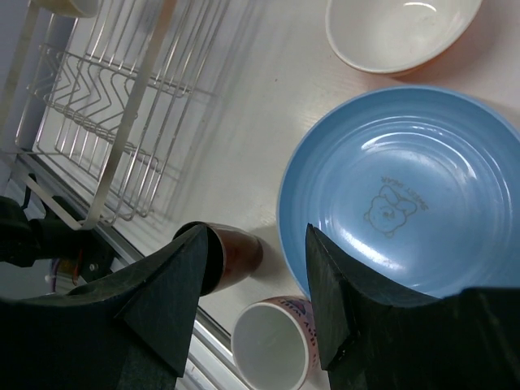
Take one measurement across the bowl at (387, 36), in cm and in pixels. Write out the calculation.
Actual span ≈ 10.1 cm
Edge pixels: (327, 36), (459, 36)
Apparent span = 459 - 327 = 132 px
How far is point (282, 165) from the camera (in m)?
0.349
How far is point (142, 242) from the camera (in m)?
0.451
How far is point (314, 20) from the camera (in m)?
0.346
